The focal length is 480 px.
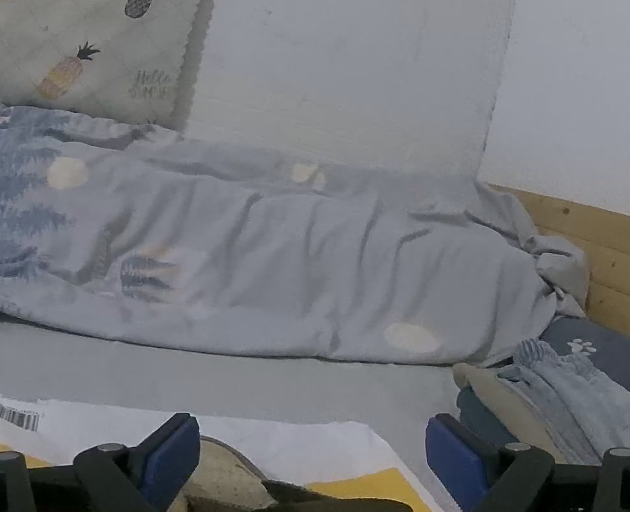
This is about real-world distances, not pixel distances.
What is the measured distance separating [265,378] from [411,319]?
404 mm

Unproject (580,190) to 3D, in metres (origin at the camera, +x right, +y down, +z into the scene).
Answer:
(0.777, -0.210, 1.257)

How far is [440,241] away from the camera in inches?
40.30

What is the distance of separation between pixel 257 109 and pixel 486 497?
1350 mm

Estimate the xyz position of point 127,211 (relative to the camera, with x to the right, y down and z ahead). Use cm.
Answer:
(-31.5, -8.0, 76.8)

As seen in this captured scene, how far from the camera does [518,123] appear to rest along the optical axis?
1537 mm

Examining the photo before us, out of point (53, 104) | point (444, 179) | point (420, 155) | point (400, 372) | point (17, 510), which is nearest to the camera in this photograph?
point (17, 510)

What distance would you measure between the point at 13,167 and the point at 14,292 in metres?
0.333

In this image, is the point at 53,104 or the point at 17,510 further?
the point at 53,104

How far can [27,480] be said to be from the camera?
73 mm

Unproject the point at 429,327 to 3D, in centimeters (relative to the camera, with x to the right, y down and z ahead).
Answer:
(21.1, 13.0, 86.6)

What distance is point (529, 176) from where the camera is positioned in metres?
1.453

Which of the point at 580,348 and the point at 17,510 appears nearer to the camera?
the point at 17,510

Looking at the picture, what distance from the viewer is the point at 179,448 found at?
0.114m

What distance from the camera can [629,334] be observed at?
0.979 meters

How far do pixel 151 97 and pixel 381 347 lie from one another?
0.904 m

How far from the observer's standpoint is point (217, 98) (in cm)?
127.9

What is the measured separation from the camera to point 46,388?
378 mm

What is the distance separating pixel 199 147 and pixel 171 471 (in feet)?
3.625

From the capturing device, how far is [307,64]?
53.68 inches

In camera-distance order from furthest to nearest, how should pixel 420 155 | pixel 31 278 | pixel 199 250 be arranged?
pixel 420 155 > pixel 199 250 > pixel 31 278

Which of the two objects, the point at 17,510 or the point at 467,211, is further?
the point at 467,211

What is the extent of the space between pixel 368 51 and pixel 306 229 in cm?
80.3
